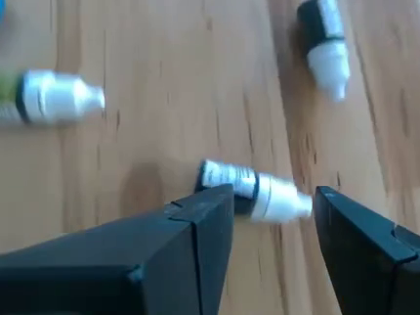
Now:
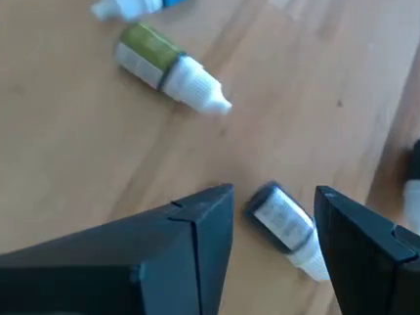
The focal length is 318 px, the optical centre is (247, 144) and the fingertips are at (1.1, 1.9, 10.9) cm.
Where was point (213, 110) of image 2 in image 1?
[90, 108]
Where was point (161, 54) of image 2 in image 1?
[1, 87]
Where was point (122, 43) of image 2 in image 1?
out of view
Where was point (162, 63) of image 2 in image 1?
[8, 94]
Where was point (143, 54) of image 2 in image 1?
out of view
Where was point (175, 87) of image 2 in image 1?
[38, 113]
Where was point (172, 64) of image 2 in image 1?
[20, 91]
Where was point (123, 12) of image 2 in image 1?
out of view
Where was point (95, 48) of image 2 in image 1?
out of view
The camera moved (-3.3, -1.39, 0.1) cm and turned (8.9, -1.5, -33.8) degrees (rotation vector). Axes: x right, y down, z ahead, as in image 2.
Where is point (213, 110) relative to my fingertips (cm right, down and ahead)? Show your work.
Match in image 1: (90, 108)
Lens distortion: small
With the camera's turn undone = (90, 108) rotated by (-8.9, 1.5, 33.8) degrees = (134, 79)
Disparity in x = 134 - 213 = -79 px
Pixels from centre = 134 - 247 = -113 px
Depth = (focal length × move right - pixels from centre × move ahead) / disparity = (318 × (-3.3) - (-113) × 0.1) / (-79) = (-1049.4 - (-11.3)) / (-79) = -1038.1 / (-79) = 13.1 cm
Right of the camera = (x - centre x) × depth / focal length = (213 - 247) × 13.1 / 318 = -1.4 cm
Down from the camera = (y - centre y) × depth / focal length = (110 - 144) × 13.1 / 318 = -1.4 cm
From the fingertips = (right, down, depth) - fingertips = (-1.4, -1.4, 13.1) - (1.1, 1.9, 10.9) = (-2.5, -3.3, 2.2) cm
Between the fingers? no
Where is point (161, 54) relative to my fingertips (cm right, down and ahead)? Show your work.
Match in image 1: (1, 87)
Lens distortion: small
With the camera's turn undone = (1, 87) rotated by (-8.9, 1.5, 33.8) degrees = (79, 19)
Disparity in x = 79 - 161 = -82 px
Pixels from centre = 79 - 247 = -168 px
Depth = (focal length × move right - pixels from centre × move ahead) / disparity = (318 × (-3.3) - (-168) × 0.1) / (-82) = (-1049.4 - (-16.8)) / (-82) = -1032.6 / (-82) = 12.6 cm
Right of the camera = (x - centre x) × depth / focal length = (161 - 247) × 12.6 / 318 = -3.4 cm
Down from the camera = (y - centre y) × depth / focal length = (54 - 144) × 12.6 / 318 = -3.6 cm
From the fingertips = (right, down, depth) - fingertips = (-3.4, -3.6, 12.6) - (1.1, 1.9, 10.9) = (-4.5, -5.5, 1.7) cm
Between the fingers? no
